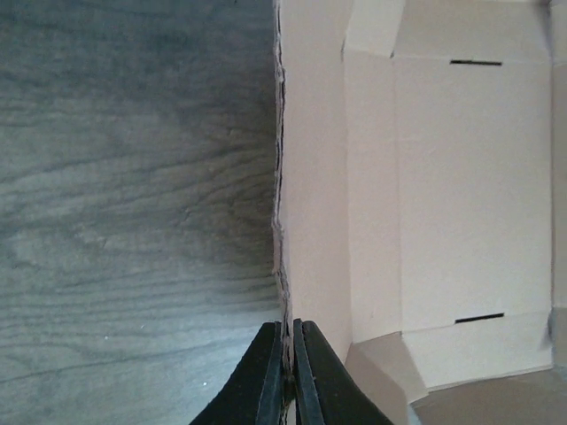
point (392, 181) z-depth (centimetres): 32.1
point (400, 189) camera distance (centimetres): 32.3
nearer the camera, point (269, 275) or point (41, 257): point (41, 257)
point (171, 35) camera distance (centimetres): 26.2
